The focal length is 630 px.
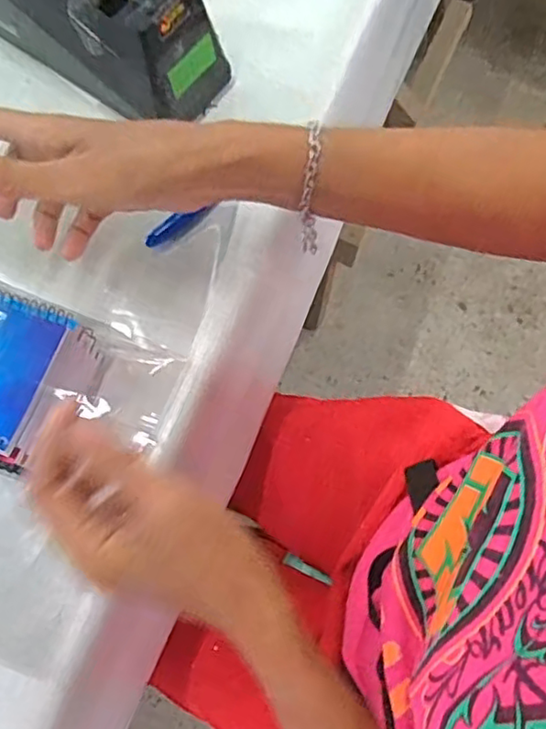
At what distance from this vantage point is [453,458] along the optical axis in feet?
1.659

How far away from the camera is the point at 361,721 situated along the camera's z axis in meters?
0.289

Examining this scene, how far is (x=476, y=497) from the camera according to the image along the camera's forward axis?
34.6 cm

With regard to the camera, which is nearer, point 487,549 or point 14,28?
point 487,549

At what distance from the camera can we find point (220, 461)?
0.497 m

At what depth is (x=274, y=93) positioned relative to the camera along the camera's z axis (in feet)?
1.630

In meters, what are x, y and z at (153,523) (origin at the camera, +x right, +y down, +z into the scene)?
(-0.054, 0.074, 0.286)

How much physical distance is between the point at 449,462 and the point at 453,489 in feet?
0.462

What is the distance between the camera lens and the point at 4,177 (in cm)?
32.6

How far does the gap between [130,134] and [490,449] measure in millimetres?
254

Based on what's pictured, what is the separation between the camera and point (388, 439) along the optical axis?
0.542 m

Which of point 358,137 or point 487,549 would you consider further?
point 358,137

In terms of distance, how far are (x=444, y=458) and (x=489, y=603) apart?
10.89 inches

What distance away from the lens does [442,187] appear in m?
0.340

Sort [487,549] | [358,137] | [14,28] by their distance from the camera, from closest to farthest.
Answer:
[487,549], [358,137], [14,28]

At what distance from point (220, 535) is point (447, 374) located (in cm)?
101.0

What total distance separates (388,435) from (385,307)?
76.8 cm

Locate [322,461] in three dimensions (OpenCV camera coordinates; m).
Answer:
(0.044, 0.087, 0.539)

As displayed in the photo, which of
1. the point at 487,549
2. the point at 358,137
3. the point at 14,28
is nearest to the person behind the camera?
the point at 487,549

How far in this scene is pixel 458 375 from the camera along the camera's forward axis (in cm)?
122.2

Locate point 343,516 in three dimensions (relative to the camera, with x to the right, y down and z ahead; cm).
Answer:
(6.0, 12.9, 51.1)

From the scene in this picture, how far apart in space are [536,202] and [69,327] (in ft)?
0.911
